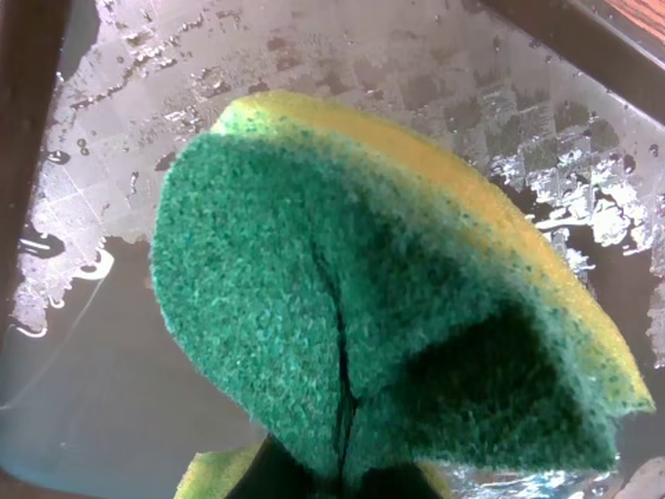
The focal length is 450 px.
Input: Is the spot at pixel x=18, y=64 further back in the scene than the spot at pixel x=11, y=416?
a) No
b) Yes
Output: a
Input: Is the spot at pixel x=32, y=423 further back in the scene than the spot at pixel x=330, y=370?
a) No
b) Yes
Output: b
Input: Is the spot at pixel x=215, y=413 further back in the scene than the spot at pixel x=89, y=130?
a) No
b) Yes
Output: b
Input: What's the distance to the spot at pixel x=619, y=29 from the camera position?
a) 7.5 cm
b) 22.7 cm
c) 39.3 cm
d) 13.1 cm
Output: d
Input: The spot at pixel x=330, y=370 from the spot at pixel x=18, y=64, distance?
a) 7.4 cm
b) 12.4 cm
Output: b
